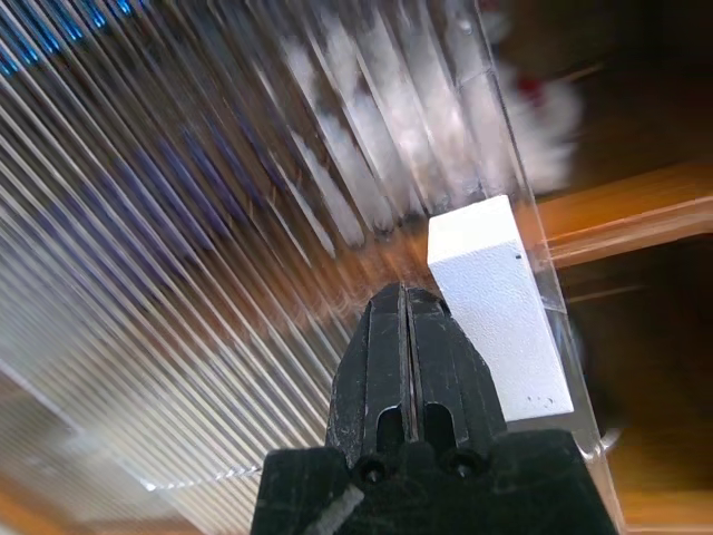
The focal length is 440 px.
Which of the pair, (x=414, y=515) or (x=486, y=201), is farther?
(x=486, y=201)

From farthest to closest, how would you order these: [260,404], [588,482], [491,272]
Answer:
[260,404], [491,272], [588,482]

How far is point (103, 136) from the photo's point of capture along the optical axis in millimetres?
133

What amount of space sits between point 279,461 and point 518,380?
77mm

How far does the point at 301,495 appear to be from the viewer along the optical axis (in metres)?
0.060

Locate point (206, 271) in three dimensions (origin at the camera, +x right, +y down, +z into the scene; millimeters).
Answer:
(-53, 1, 155)

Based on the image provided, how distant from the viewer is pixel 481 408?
0.229 ft

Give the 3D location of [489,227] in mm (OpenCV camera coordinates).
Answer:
(31, -9, 100)

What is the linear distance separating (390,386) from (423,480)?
0.66 inches

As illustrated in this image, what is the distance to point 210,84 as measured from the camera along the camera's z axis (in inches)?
4.75

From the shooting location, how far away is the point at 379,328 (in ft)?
0.298

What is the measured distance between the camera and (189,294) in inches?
6.43

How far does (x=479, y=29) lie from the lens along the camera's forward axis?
0.336ft

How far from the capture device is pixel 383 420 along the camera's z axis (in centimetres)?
7.0

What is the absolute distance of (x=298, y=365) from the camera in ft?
0.567

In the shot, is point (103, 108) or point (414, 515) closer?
point (414, 515)

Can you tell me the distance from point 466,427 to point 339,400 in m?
0.021

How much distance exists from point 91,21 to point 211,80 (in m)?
0.037

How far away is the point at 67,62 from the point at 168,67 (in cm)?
3.2

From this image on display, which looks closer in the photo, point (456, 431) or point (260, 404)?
point (456, 431)

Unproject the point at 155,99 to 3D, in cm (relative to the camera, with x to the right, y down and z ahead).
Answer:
(-5.7, -4.8, 12.3)

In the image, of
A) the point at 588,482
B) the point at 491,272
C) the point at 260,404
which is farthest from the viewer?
the point at 260,404

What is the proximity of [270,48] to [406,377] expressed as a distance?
0.090m
